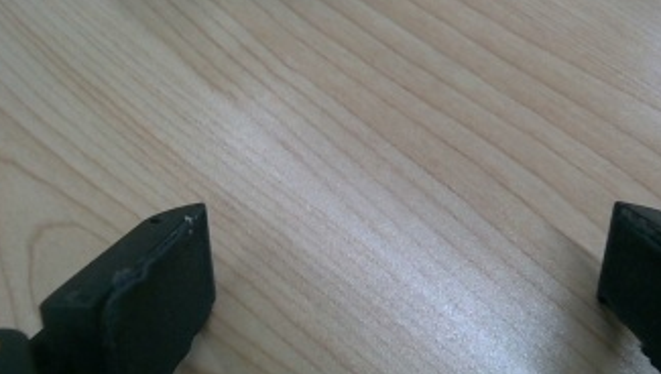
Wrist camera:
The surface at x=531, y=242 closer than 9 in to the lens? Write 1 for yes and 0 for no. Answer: 1
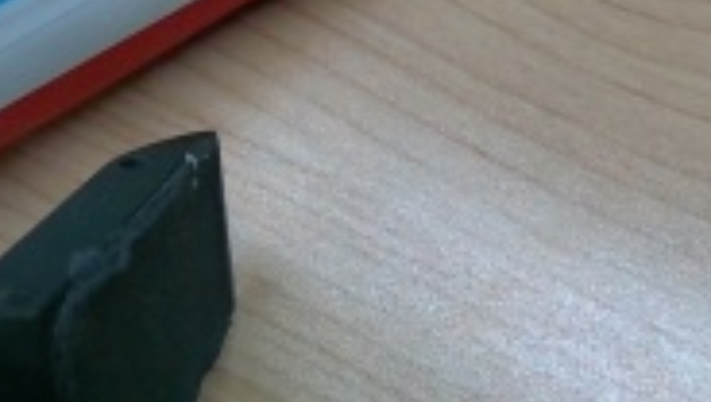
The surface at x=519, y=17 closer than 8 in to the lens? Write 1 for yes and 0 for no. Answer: 1
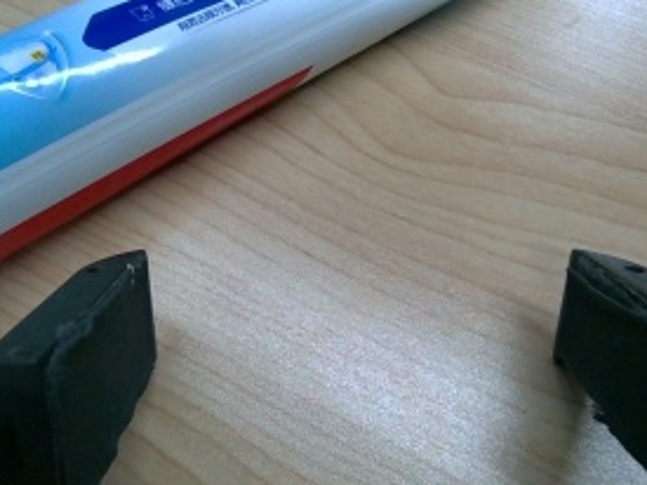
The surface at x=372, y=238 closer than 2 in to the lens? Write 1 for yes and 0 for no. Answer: 0
